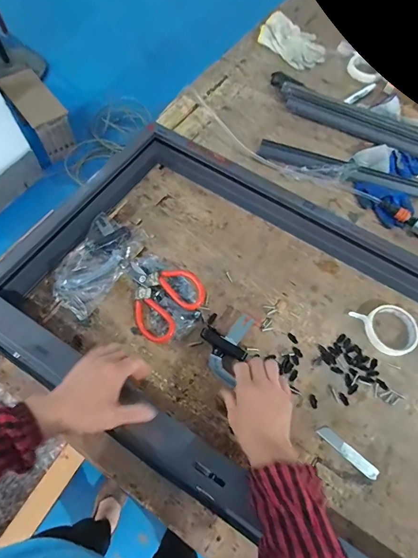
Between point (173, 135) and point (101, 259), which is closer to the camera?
point (101, 259)

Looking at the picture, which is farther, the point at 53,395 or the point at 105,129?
the point at 105,129

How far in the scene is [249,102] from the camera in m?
0.876

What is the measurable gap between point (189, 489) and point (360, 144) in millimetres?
823

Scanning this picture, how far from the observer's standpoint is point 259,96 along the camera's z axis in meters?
0.888

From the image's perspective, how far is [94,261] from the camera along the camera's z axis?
647 millimetres

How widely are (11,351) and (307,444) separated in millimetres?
509

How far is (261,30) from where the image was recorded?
965 millimetres

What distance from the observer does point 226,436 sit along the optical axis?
1.766 ft

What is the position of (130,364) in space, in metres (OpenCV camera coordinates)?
(-0.105, 0.115, 0.454)

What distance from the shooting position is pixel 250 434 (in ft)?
1.408

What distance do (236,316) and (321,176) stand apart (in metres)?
0.401

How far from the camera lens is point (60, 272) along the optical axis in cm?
60.6

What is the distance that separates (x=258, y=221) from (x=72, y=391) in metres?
0.494

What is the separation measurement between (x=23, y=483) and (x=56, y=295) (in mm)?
859

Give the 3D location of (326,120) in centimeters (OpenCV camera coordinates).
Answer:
(30.2, -40.6, 85.0)

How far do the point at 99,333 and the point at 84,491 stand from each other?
917mm

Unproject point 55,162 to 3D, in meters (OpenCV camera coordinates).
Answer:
(-0.799, -0.605, 1.744)

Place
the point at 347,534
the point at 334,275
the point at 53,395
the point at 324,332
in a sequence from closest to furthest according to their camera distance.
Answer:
the point at 53,395
the point at 347,534
the point at 324,332
the point at 334,275

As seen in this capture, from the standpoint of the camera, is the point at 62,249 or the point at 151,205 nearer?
the point at 62,249

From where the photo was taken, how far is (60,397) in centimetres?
41.0

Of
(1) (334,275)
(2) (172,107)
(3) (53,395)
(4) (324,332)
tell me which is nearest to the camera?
(3) (53,395)

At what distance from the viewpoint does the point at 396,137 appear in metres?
0.810
